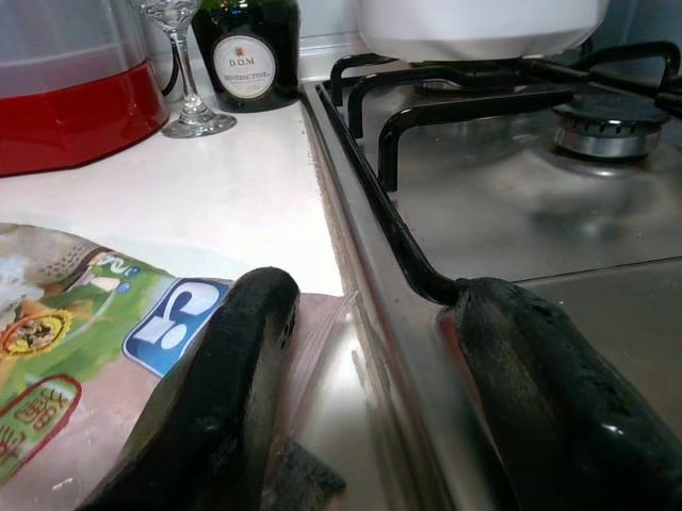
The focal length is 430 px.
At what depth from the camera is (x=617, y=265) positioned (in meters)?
0.14

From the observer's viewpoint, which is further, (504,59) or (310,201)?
(504,59)

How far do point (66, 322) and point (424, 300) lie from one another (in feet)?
0.33

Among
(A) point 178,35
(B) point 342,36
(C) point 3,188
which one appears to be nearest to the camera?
(C) point 3,188

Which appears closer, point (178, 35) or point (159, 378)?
point (159, 378)

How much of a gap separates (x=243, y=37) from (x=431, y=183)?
26.6cm

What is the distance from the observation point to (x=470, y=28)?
288 millimetres

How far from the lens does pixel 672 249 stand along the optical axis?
0.15m

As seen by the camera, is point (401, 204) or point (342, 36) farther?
point (342, 36)

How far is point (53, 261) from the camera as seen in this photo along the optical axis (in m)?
0.14

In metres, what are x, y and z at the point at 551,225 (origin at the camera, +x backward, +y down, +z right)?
(-0.175, -0.010, 0.087)

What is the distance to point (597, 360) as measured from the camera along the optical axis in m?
0.07

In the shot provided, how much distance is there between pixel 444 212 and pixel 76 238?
0.14m

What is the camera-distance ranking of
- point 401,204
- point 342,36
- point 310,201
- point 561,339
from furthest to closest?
1. point 342,36
2. point 310,201
3. point 401,204
4. point 561,339

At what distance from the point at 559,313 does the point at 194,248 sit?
166mm

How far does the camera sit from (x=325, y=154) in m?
0.28

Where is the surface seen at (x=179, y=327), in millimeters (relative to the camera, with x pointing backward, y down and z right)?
(-112, 21, -42)

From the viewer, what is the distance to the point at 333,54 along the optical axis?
1.663 feet

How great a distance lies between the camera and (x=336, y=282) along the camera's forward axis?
16.9cm

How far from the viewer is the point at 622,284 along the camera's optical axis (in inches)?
5.02

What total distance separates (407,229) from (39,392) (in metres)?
0.12

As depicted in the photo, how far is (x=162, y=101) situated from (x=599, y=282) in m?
0.41

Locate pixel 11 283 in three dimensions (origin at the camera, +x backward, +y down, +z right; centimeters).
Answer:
(-13.0, 1.1, -10.1)
